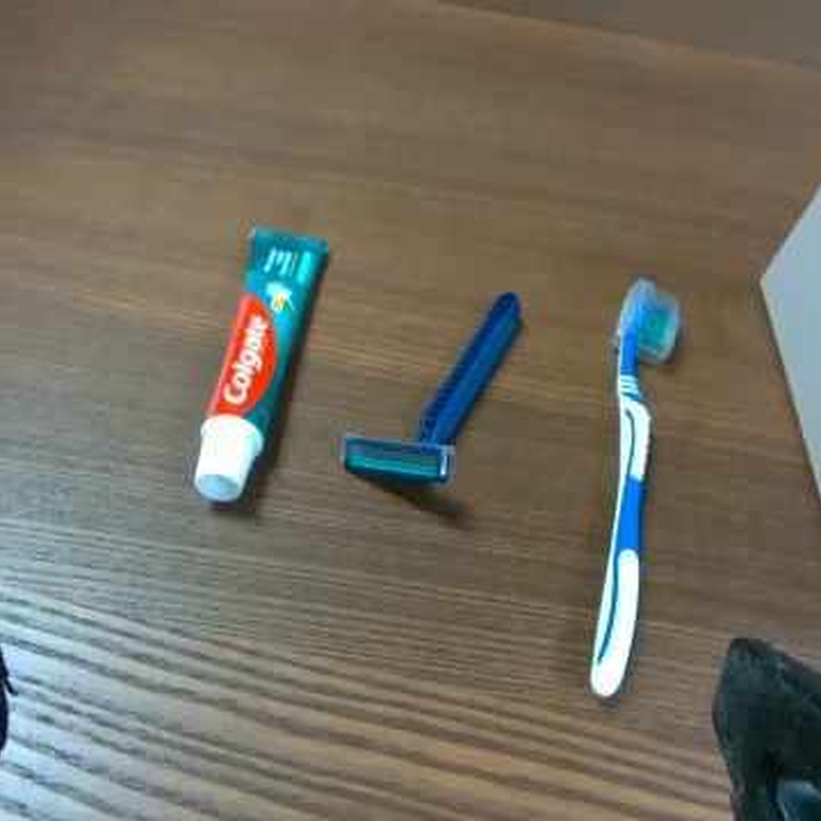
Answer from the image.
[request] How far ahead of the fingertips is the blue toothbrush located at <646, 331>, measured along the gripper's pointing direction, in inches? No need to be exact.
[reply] 9
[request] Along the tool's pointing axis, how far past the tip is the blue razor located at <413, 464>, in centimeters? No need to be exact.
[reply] 15
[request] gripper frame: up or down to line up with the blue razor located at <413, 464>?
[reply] down
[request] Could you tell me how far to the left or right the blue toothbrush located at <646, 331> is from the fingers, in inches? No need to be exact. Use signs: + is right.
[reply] 5
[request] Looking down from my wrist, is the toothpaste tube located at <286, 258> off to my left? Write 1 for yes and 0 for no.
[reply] 1
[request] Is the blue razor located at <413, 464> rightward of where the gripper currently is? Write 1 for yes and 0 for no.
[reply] 1
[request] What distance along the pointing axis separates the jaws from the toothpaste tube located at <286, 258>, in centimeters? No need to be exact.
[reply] 25
